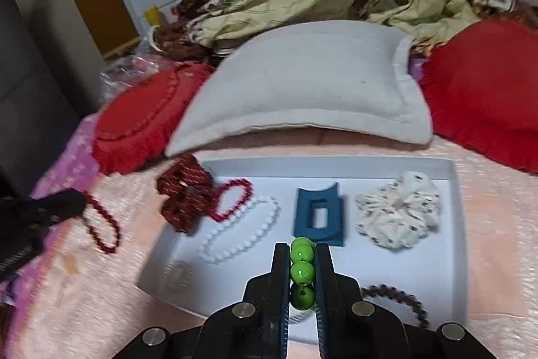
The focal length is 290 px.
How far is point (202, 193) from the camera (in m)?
0.37
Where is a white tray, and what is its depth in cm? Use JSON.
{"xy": [432, 270], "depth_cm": 24.7}
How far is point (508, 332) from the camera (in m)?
0.18
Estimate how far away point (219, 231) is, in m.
0.35
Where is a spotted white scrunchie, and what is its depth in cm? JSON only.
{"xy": [400, 213], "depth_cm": 26.5}
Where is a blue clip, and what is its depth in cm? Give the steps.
Location: (309, 200)
Edge pixels: (295, 214), (342, 214)
Size in the image = 342 − 295 = 47 px
Real size ≈ 5.0 cm
Distance = focal length × real size / size in the image = 290 × 5.0 / 47 = 30.9 cm
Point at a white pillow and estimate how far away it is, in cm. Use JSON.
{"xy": [332, 74], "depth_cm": 36.6}
